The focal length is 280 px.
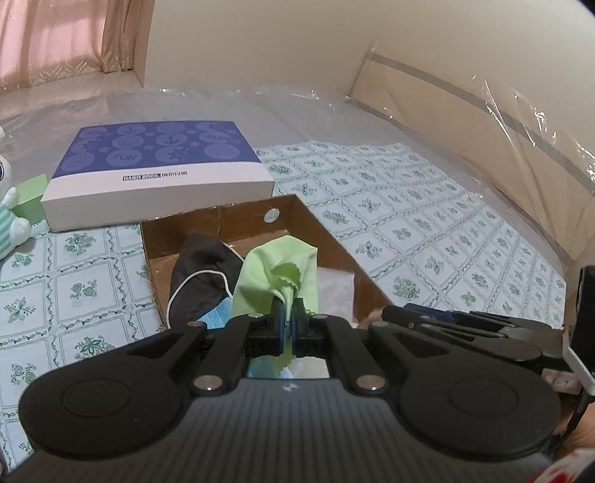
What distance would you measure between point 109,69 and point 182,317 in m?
1.755

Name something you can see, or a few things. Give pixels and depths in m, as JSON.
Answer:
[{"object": "black face mask", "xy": [201, 282], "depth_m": 0.270}, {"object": "brown cardboard box", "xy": [327, 237], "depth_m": 0.343}, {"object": "bed", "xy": [427, 230], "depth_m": 0.522}, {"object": "flat blue-and-white box", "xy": [156, 174], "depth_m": 0.359}, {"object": "light green cloth", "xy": [277, 275], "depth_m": 0.145}, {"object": "blue mask", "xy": [217, 315], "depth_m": 0.239}]

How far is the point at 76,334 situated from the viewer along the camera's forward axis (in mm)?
214

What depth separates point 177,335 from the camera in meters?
0.085

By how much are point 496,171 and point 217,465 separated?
1.404 meters

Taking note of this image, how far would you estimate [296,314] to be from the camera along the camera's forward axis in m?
0.117

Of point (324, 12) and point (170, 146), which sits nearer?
point (170, 146)

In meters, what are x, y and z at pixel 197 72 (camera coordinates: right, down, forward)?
(-0.402, -0.710, 1.002)

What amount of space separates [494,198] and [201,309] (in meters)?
1.134

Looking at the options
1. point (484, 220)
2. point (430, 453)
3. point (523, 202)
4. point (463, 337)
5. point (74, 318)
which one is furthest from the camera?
point (523, 202)

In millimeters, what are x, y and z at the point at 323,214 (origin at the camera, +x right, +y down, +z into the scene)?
(57, -37, 476)

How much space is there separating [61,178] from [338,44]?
1509 millimetres

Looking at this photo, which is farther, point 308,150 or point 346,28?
point 346,28

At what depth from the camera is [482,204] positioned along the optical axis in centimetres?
77.8

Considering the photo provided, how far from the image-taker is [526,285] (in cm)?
49.1

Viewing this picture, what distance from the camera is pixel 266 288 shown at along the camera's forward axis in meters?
0.142

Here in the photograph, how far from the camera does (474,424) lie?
0.037 m

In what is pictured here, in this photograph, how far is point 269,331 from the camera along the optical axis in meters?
0.100
